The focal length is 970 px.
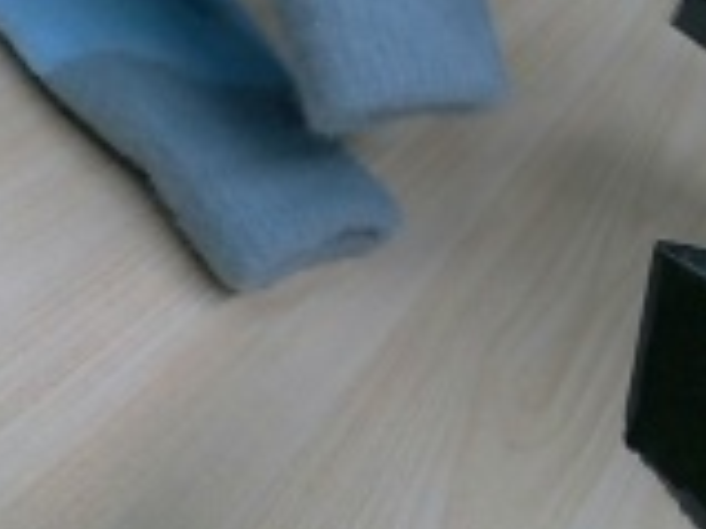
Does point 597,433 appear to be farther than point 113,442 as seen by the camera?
Yes

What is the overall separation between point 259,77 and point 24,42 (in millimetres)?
59

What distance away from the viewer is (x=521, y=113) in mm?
323

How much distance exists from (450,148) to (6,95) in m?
0.133

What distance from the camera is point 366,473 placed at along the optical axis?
19.6 centimetres

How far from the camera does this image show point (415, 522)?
0.194 meters

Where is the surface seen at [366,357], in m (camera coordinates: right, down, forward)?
(0.002, 0.020, 0.216)

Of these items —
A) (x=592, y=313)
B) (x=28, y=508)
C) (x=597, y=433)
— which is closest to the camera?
(x=28, y=508)

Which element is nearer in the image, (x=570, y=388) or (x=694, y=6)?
(x=570, y=388)

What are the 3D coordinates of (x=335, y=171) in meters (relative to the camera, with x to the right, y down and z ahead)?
(-0.005, -0.022, 0.225)

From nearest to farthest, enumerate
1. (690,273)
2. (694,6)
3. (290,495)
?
1. (690,273)
2. (290,495)
3. (694,6)

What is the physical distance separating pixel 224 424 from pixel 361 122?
6.6cm

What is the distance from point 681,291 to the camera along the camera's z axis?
97 millimetres

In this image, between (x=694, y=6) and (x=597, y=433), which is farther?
(x=694, y=6)

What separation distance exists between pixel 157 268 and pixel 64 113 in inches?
1.79

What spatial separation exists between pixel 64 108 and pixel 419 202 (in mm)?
98

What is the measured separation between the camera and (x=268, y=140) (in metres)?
0.220

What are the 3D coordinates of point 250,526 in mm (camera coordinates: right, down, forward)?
(-19, 47, 174)

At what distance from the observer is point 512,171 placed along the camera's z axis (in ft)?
0.975

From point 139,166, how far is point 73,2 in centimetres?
5.0

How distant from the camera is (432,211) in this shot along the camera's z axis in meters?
0.263

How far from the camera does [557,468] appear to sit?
225mm

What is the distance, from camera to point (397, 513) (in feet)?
0.636
